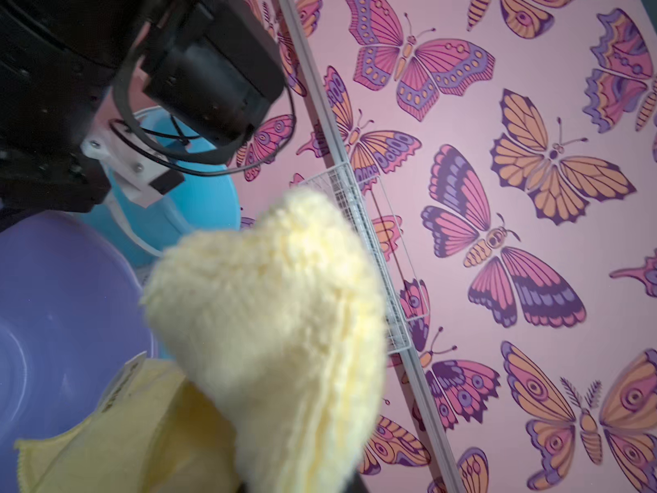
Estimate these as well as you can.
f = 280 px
Q: What's the camera depth reading for pixel x=436, y=194? Roughly is fine.
A: ~22 inches.
Q: What's the camera depth reading for pixel x=221, y=89? Roughly is fine.
A: ~6 inches.
Q: What's the camera depth reading for pixel x=619, y=184? Roughly is fine.
A: ~20 inches.
Q: What's the camera depth reading for pixel x=105, y=145? Roughly is fine.
A: ~7 inches.
Q: What's the camera depth reading for pixel x=203, y=120? Roughly is fine.
A: ~6 inches.
Q: What's the camera depth reading for pixel x=621, y=232? Roughly is fine.
A: ~20 inches.
Q: How far is pixel x=234, y=88 from me, looking through this camera? Roughly is fine.
A: ~6 inches.
